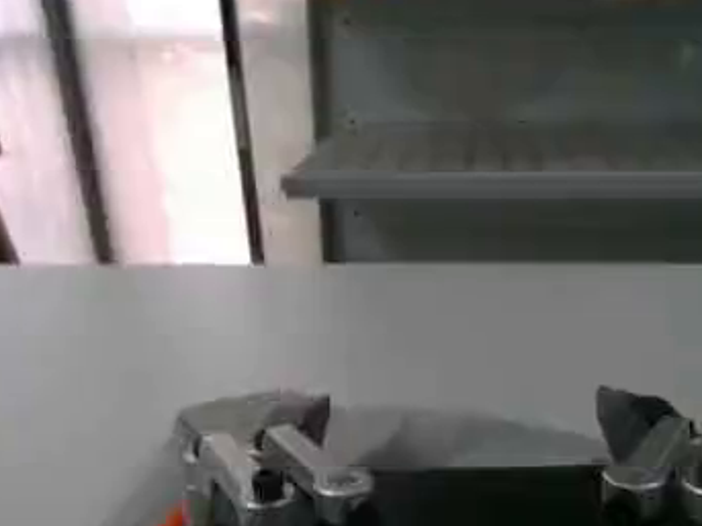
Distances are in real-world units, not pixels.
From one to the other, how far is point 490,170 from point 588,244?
46.5 centimetres

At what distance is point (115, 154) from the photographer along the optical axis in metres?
1.861

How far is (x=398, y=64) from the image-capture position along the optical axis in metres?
1.391

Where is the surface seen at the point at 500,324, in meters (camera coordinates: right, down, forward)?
(0.099, 0.040, 0.439)

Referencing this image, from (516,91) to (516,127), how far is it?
0.090 m

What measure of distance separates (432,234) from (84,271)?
974 millimetres

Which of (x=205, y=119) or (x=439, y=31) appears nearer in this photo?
(x=439, y=31)

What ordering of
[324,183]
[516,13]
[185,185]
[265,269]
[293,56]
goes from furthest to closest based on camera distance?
[185,185], [293,56], [516,13], [324,183], [265,269]

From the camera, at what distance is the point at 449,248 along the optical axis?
1482mm

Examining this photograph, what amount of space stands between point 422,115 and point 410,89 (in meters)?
0.060

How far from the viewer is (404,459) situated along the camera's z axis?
0.317 m

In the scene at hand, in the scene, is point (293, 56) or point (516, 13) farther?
point (293, 56)

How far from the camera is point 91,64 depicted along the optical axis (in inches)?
70.39

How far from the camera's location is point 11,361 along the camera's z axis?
1.484 feet

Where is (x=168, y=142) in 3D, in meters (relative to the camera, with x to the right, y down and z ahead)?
(-0.453, -0.307, 1.810)

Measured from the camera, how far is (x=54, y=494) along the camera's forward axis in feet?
1.059

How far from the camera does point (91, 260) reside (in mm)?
2015

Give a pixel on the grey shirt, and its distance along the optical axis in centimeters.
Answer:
(406, 443), 33.0 centimeters
